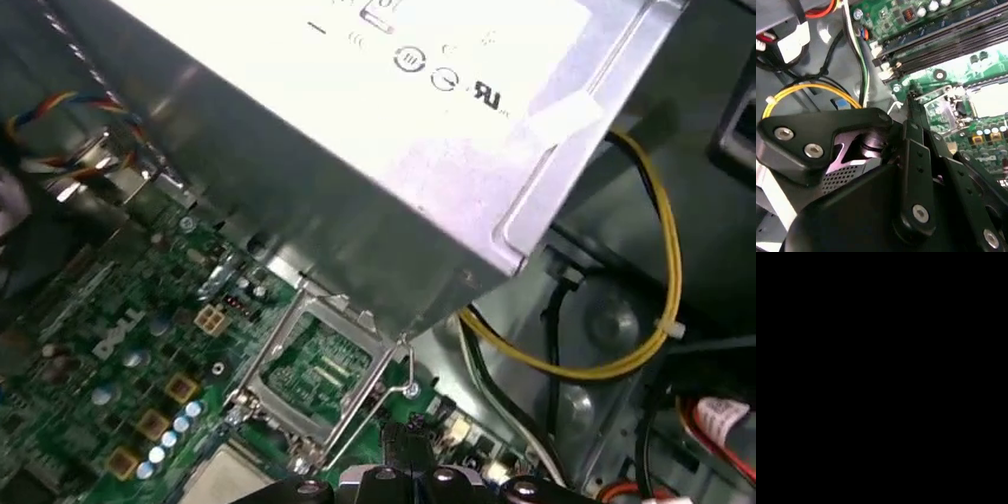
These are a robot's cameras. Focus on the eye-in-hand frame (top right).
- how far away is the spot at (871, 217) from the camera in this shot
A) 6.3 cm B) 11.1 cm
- A
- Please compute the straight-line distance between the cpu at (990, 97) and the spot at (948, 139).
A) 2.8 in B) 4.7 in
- A
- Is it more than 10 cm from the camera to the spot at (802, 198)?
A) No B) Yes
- A
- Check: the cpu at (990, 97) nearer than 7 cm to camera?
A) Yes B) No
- B
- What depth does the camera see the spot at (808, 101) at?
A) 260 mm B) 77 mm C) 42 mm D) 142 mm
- A
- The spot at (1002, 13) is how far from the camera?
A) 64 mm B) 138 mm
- B
